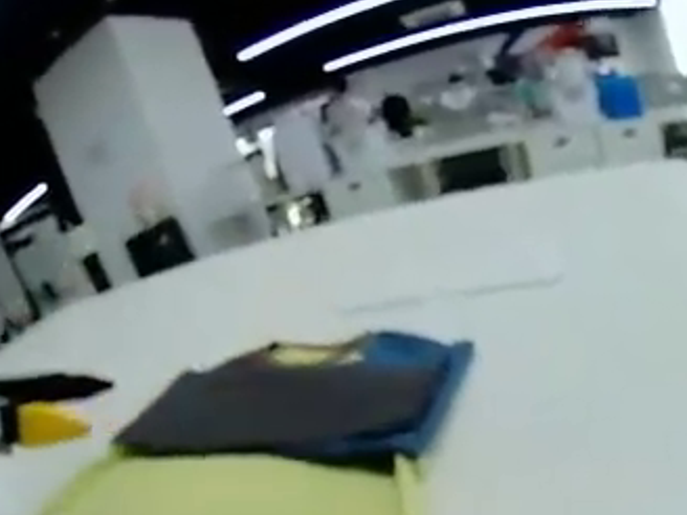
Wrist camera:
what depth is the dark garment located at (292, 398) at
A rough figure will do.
~37cm
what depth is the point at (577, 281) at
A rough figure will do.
~44cm
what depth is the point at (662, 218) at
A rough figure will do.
~53cm
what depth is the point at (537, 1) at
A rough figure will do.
~536cm
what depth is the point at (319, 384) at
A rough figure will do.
~38cm
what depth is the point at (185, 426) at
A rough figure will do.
~37cm
